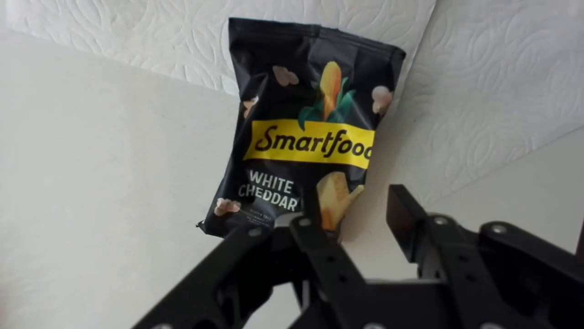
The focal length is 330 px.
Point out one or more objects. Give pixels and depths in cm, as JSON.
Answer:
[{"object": "paper towel", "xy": [182, 41], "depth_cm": 24.4}, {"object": "black packet", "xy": [303, 133], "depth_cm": 21.0}]

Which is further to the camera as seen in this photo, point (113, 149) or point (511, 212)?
point (511, 212)

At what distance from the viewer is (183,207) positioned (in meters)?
0.278

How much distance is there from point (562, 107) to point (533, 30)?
0.228 ft

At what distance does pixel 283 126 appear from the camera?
209mm

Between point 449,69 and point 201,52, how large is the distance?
7.46 inches

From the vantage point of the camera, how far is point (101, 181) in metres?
0.268

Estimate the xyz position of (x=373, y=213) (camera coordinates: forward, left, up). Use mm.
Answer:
(288, -69, -41)

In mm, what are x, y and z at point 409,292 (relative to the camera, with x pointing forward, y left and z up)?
(92, -32, -35)

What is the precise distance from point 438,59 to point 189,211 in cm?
23.3

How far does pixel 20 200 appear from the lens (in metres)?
0.268

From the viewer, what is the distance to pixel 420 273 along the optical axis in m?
0.128

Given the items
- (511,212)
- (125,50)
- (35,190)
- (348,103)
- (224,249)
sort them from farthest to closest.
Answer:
(511,212) > (35,190) > (125,50) > (348,103) > (224,249)

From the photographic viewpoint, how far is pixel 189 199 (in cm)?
27.6

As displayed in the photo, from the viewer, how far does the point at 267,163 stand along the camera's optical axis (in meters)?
0.210

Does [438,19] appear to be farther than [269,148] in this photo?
Yes

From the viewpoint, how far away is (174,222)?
281mm

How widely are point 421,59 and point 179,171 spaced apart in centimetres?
20.9
